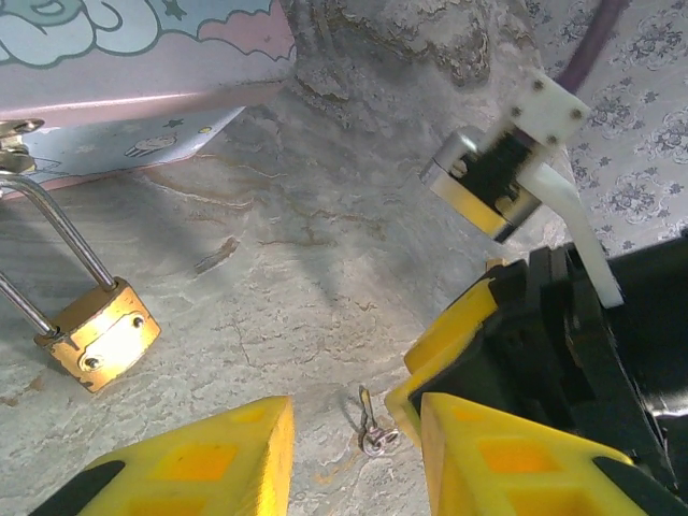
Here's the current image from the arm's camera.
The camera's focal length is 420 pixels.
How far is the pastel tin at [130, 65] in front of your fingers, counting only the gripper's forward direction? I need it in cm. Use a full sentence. Along the tool axis, the pastel tin at [130, 65] sits beyond the tool tip by 3.4 centimetres.
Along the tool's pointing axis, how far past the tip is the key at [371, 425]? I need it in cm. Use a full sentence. The gripper's remaining advance to be level with the key at [371, 425] is 9.6 centimetres.
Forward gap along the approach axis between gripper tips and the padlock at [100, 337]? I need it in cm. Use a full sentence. Only counting the approach direction, the padlock at [100, 337] is forward of the fingertip plane by 3.8 centimetres.
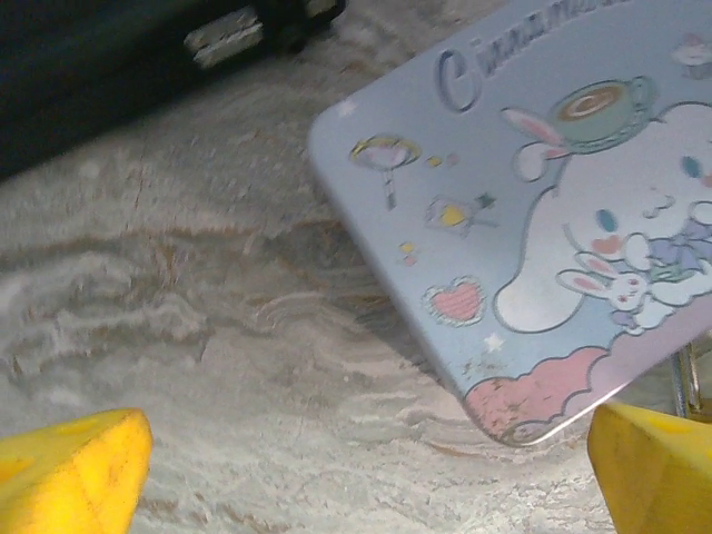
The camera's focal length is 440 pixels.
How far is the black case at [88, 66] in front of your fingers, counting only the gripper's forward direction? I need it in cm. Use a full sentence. Along the tool axis, the black case at [88, 66] sits beyond the tool tip by 12.6 centimetres.
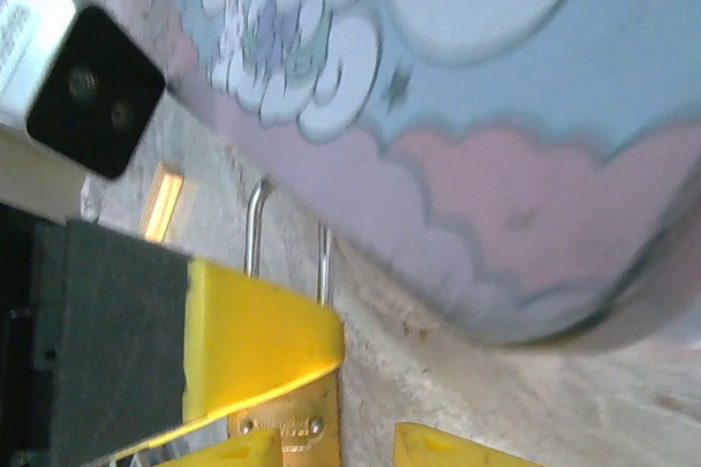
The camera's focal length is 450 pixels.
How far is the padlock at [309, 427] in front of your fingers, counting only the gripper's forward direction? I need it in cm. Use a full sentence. Along the tool axis, the padlock at [309, 427] sits beyond the tool tip by 1.2 centimetres.
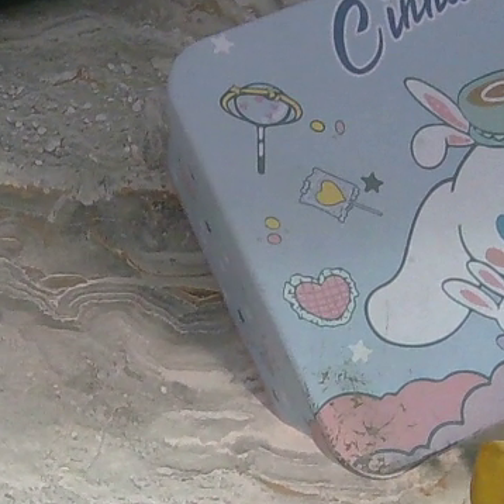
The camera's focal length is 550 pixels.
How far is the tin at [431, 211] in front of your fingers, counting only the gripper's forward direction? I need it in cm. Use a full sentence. Along the tool axis, the tin sits beyond the tool tip by 7.7 centimetres.
